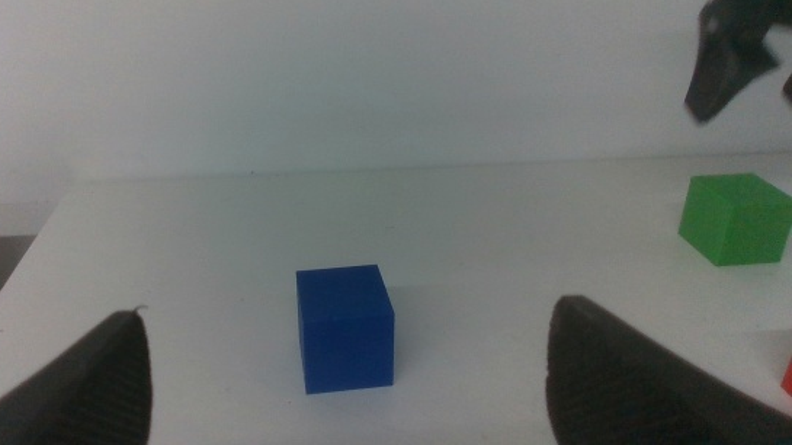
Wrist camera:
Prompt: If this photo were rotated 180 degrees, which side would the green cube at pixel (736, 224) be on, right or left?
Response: left

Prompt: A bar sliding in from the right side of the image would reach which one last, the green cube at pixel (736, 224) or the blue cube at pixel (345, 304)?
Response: the blue cube

